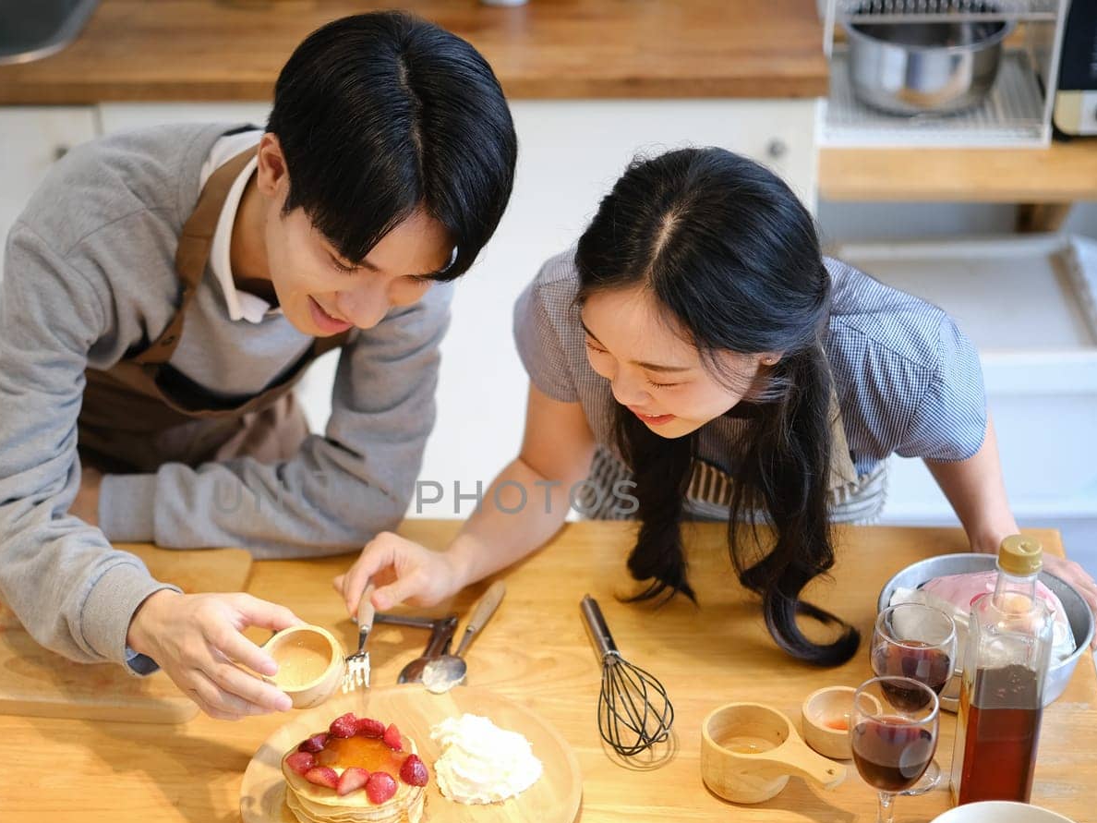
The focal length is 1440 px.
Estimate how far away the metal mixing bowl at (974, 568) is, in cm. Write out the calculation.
Opposite edges: (876, 609), (1090, 609)
Real size ≈ 20.1 cm
Size in the image = 1090 − 876 = 214 px
Distance = focal length × real size / size in the image = 1440 × 20.1 / 214 = 135.3 cm
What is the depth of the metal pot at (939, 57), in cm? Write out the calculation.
Opposite edges: (844, 24), (1013, 23)
Real size ≈ 29.5 cm
Size in the image = √((1013 − 844)² + (24 − 23)²) = 169 px
Distance = focal length × real size / size in the image = 1440 × 29.5 / 169 = 251.4 cm
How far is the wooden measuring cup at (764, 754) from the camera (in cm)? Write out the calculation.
Opposite edges: (700, 767), (845, 767)
Real size ≈ 12.4 cm
Size in the image = 845 − 700 = 145 px
Distance = focal length × real size / size in the image = 1440 × 12.4 / 145 = 123.1 cm
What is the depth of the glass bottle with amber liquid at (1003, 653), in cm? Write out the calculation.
Opposite edges: (1021, 534), (989, 801)
Real size ≈ 21.2 cm
Size in the image = √((1021 − 989)² + (801 − 534)²) = 269 px
Distance = focal length × real size / size in the image = 1440 × 21.2 / 269 = 113.5 cm
